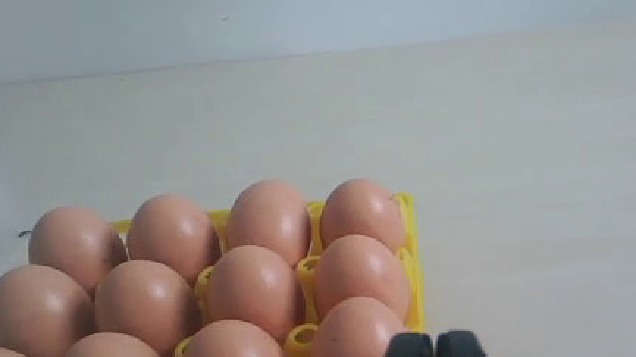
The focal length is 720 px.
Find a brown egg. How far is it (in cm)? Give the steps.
Position in the image: (38, 312)
Edge pixels: (20, 352), (61, 272)
Span in the image = sqrt((61 - 20)^2 + (352 - 272)^2) = 90 px
Physical span: about 3.7 cm
Depth = focal length * physical span / span in the image = 720 * 3.7 / 90 = 29.6 cm
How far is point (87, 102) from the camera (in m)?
0.635
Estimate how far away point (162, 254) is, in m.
0.341
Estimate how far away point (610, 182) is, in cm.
47.4
